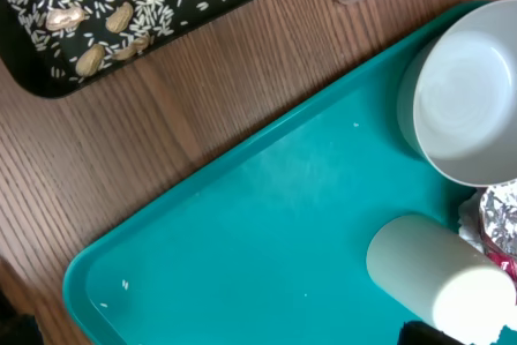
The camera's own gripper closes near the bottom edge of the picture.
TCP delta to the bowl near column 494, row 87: right 8.3 inches, up 1.0 inches, forward 8.9 inches
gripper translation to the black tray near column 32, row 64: left 5.1 inches, up 1.8 inches, forward 8.0 inches
